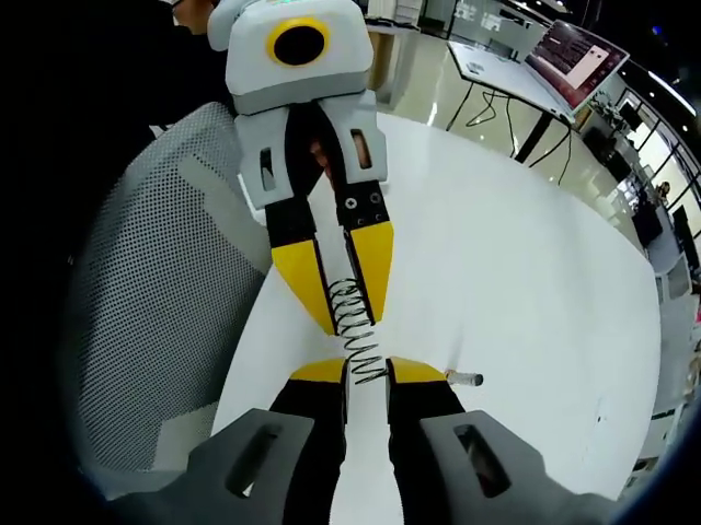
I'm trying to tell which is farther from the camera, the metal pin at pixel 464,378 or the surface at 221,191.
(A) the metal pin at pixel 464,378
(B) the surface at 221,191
B
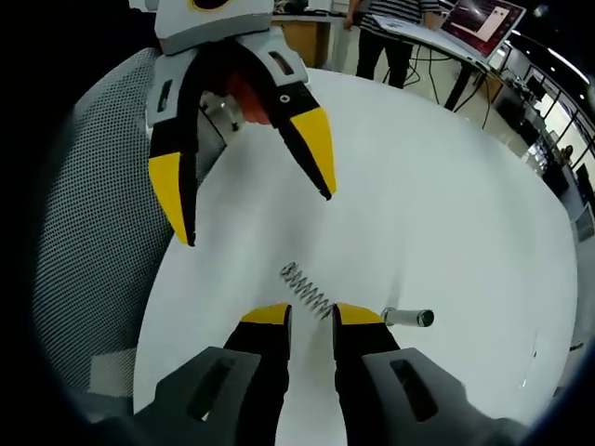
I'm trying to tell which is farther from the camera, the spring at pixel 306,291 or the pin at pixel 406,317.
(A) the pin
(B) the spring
B
